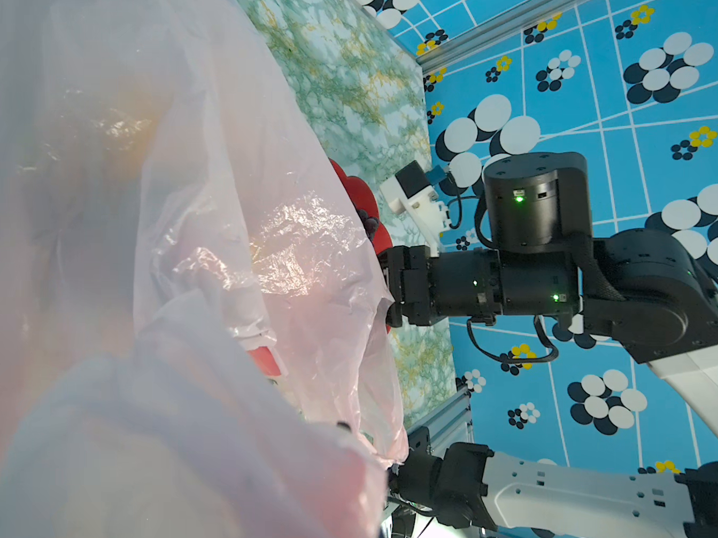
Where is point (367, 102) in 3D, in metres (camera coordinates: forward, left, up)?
(0.642, -0.013, 0.286)

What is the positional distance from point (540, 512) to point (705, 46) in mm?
742

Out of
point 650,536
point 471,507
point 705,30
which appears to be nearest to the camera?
point 650,536

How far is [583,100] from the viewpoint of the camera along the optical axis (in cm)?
74.1

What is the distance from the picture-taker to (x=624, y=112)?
70.7 centimetres

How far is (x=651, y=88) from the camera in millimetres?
684

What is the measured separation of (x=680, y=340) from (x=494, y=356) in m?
0.565

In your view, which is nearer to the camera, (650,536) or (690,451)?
(650,536)

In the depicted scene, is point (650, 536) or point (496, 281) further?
point (650, 536)

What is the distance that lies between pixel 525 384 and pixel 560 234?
2.046 ft

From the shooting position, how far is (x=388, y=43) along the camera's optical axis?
72.9 cm

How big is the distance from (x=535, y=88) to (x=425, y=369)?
598 mm

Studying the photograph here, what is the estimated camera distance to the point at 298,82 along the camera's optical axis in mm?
489

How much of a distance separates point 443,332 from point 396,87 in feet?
1.641

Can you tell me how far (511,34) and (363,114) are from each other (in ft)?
1.441

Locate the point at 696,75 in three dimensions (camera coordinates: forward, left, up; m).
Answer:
(0.651, -0.568, 0.312)

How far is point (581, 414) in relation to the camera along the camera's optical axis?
0.761 m

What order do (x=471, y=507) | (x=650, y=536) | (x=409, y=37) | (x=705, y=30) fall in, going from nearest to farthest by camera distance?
(x=650, y=536) → (x=471, y=507) → (x=705, y=30) → (x=409, y=37)

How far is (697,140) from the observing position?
0.656 metres

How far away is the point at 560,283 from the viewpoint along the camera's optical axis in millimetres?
291

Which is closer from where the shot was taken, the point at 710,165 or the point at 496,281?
the point at 496,281

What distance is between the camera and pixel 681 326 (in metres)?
0.254

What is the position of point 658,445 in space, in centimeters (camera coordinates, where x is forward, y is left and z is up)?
(69.8, -50.7, -28.1)
